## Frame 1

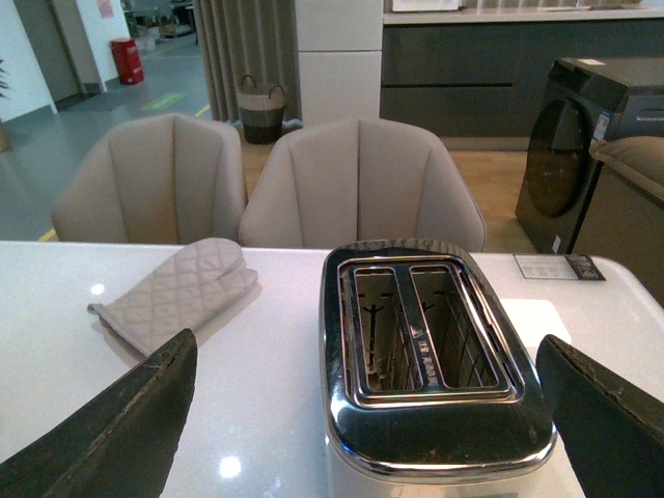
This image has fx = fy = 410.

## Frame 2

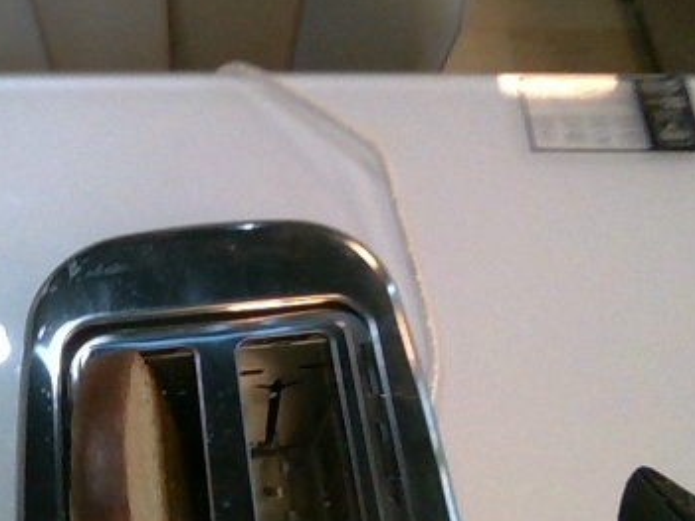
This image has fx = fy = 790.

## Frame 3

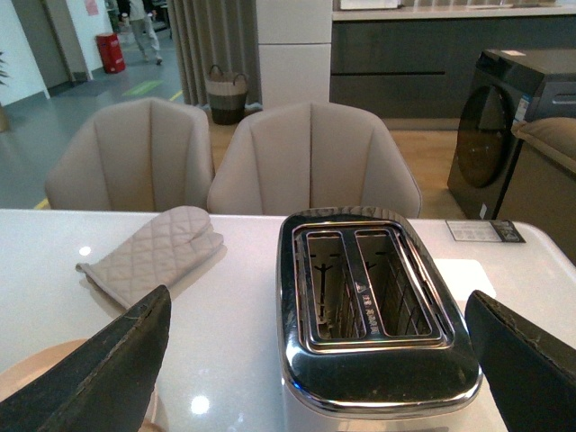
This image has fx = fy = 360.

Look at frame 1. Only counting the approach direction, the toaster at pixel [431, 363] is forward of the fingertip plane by 14.0 centimetres.
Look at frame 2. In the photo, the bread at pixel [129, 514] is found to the left of the gripper.
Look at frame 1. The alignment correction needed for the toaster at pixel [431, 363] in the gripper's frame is 6.2 centimetres to the right and 14.6 centimetres down.
